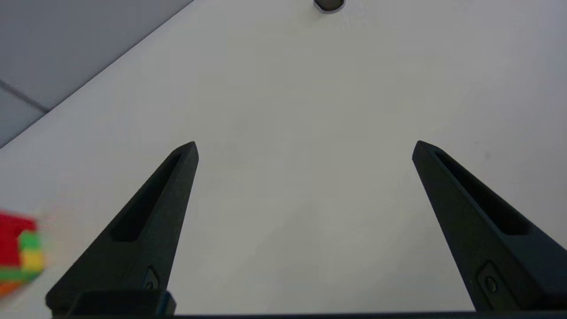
1. what is distance between pixel column 436, row 33 and the multicoloured puzzle cube at column 17, row 248
A: 12 in
B: 18 in
B
2. Can you tell me whether pixel column 166, row 241 or the multicoloured puzzle cube at column 17, row 248 is closer to the camera?
A: the multicoloured puzzle cube at column 17, row 248
B: pixel column 166, row 241
B
3. What's the camera depth reading for pixel column 46, row 156?
A: 12 in
B: 8 in
A
4. distance from camera to pixel column 53, row 266?
A: 5 in
B: 10 in
B
